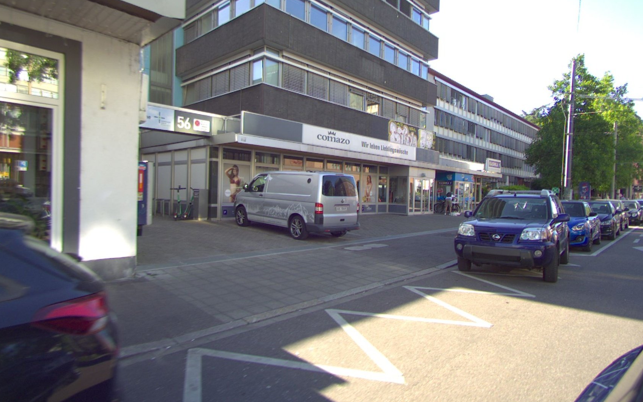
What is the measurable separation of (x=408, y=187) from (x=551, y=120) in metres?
24.7

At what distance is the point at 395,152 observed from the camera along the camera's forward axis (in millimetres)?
20420

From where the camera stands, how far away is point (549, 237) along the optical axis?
6.90 meters

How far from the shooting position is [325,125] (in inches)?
673

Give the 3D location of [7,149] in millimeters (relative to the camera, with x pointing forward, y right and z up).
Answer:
(8433, -7372, 1153)

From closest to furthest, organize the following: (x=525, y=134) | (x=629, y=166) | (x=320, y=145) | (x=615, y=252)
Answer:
(x=615, y=252) → (x=320, y=145) → (x=629, y=166) → (x=525, y=134)

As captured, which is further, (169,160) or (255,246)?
(169,160)

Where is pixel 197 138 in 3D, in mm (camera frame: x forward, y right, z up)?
(14363, -4798, 2322)

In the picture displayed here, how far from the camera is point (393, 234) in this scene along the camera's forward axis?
12.9 metres

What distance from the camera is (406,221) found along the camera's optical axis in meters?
17.7

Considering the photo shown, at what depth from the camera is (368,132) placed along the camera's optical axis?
19.6m

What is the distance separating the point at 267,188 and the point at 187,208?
4369 millimetres

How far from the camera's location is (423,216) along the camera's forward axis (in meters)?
20.6

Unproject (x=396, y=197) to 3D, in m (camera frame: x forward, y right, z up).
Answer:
(22.93, 4.46, 0.20)

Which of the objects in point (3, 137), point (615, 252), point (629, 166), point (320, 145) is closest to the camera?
point (3, 137)

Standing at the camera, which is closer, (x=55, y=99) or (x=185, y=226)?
(x=55, y=99)

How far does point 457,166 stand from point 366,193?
8.31 metres

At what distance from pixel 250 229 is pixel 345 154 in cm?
671

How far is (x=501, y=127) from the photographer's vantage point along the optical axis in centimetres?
6430

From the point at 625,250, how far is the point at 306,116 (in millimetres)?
11635

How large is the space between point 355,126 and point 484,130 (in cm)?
4629

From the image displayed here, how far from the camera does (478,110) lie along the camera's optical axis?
185 ft

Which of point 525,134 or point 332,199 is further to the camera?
point 525,134
